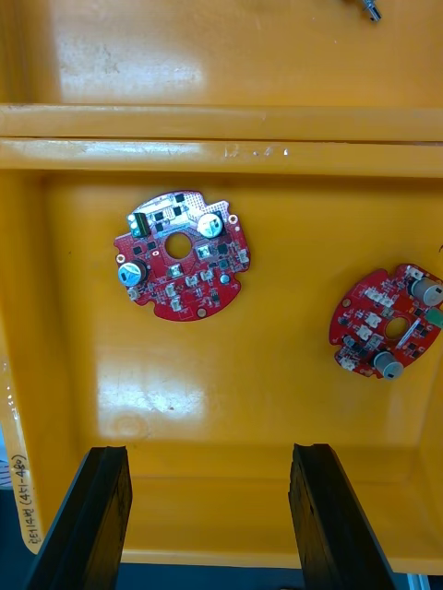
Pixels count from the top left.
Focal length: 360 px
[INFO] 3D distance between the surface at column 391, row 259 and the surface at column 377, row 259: 0.010 meters
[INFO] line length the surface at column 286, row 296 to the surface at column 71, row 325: 0.169 meters
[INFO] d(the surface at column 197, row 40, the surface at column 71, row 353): 0.243 meters
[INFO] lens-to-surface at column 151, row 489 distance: 0.323 meters
